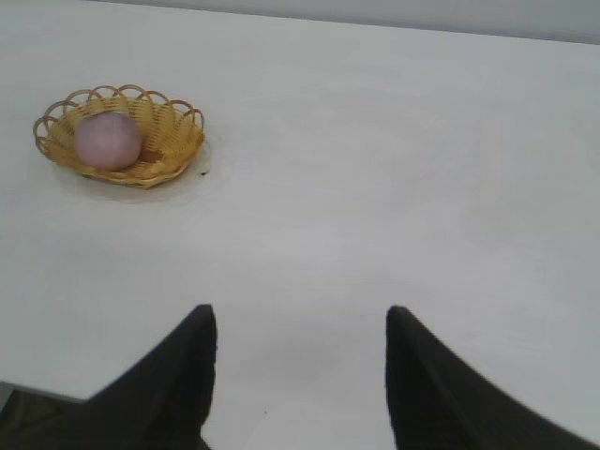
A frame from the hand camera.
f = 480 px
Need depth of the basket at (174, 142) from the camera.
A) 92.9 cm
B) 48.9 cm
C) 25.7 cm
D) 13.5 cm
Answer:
B
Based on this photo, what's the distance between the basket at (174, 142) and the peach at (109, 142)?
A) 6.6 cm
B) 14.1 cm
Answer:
A
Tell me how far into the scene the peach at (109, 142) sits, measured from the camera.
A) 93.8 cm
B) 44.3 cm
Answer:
B
